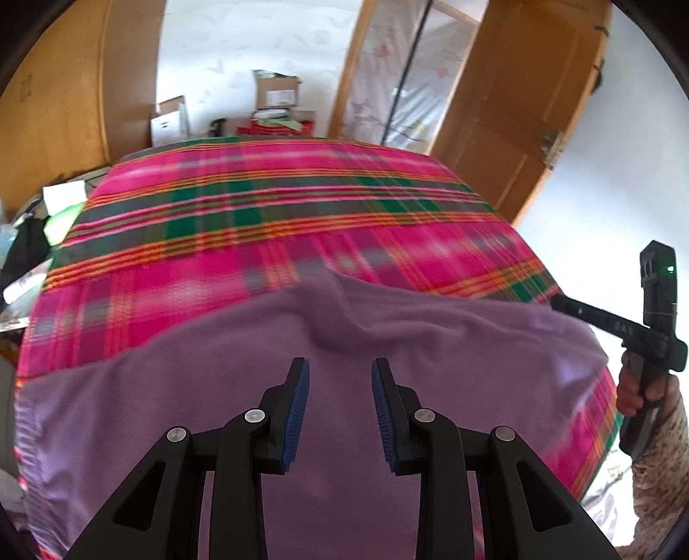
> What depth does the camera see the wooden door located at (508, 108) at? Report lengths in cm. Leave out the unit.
84.8
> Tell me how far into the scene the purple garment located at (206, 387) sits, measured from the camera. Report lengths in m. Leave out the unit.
0.158
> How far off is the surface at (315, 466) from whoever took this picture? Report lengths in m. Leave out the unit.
0.142
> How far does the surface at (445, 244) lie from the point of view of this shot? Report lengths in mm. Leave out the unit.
323
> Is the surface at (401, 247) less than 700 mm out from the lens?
yep
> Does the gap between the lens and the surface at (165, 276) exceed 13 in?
nope
